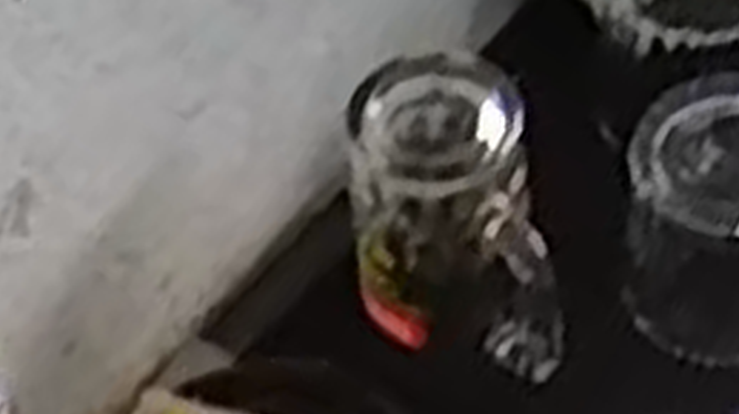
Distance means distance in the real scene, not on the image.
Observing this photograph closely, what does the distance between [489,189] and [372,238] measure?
50mm

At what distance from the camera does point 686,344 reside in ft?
2.69

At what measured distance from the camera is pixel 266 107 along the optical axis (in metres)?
0.81

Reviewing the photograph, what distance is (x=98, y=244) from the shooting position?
0.76m

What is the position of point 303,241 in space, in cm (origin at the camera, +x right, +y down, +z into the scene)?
(-3.1, 1.6, 89.8)

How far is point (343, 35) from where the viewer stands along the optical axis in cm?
84.1

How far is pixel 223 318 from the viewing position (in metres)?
0.90

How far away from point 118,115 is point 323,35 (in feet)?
0.40

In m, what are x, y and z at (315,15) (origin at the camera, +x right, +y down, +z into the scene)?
(-0.023, -0.080, 0.813)

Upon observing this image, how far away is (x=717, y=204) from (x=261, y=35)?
19.8 cm

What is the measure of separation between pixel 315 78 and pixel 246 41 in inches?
2.35

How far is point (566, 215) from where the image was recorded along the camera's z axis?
2.932 ft

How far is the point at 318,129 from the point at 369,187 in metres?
0.13

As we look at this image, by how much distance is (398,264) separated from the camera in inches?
29.94

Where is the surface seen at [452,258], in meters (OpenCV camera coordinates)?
(0.033, 0.020, 0.759)

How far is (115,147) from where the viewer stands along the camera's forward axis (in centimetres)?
74.6

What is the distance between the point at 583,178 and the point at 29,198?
29.2 cm

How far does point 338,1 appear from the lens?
2.703 ft
